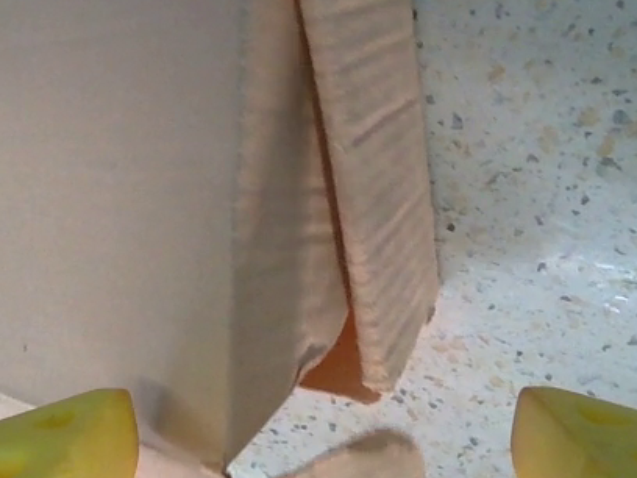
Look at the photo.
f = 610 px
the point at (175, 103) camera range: 10 cm.
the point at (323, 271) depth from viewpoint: 11 cm.
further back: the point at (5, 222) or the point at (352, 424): The point at (352, 424).
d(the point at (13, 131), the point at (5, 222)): 2 cm.
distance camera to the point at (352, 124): 11 cm.
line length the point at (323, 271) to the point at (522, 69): 6 cm.
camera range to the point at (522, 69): 12 cm.
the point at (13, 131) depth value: 12 cm.
